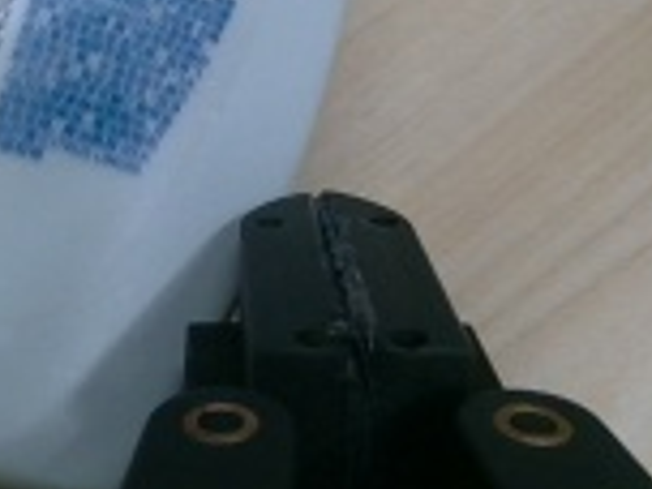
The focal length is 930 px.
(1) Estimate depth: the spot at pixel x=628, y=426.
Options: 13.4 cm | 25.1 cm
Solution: 13.4 cm
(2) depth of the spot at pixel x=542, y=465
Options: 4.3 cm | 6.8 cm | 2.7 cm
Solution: 6.8 cm
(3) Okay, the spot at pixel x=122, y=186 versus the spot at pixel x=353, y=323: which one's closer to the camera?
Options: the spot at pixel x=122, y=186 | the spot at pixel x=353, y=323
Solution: the spot at pixel x=353, y=323
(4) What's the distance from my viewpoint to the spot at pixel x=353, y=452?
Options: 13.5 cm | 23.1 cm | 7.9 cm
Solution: 7.9 cm
